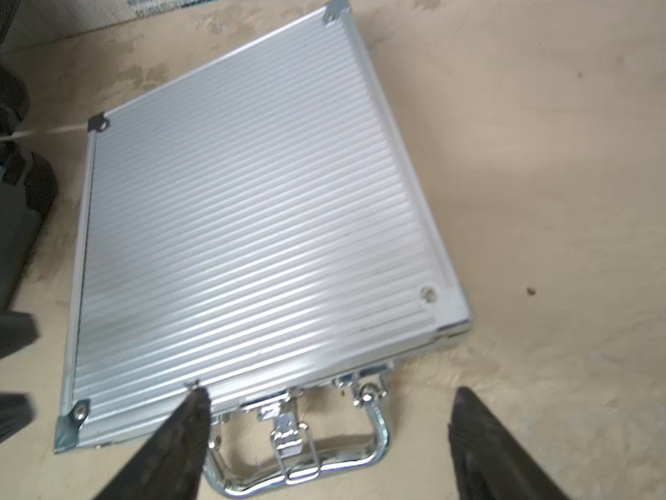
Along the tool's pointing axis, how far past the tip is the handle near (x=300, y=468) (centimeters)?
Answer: about 5.1 centimeters
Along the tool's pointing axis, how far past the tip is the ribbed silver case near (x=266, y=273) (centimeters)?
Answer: about 8.5 centimeters
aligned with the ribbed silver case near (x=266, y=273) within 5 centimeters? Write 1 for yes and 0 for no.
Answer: 1
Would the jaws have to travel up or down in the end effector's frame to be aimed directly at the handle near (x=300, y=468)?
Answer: down
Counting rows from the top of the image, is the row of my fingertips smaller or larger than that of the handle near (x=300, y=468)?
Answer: smaller
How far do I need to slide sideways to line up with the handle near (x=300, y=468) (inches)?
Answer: left by 0.7 inches
